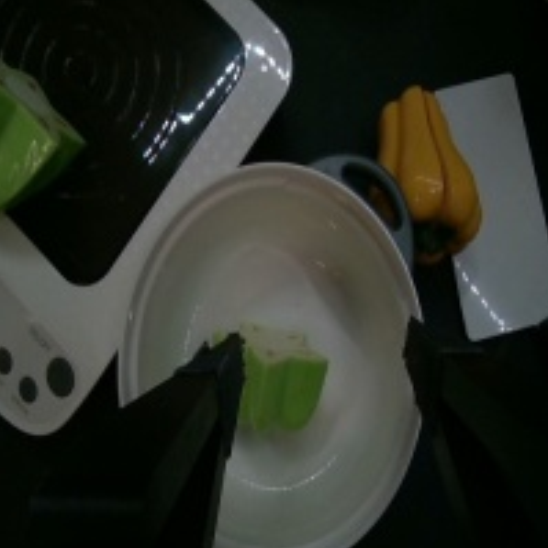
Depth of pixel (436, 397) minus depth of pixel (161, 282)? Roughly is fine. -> -5 centimetres.
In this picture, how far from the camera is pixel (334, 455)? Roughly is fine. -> 19 centimetres.
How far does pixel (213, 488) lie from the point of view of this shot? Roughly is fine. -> 11 centimetres.
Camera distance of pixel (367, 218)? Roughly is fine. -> 16 centimetres.
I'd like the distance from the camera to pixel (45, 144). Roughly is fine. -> 16 centimetres.
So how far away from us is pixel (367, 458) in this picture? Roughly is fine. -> 17 centimetres.
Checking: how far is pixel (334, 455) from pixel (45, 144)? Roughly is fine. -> 14 centimetres.
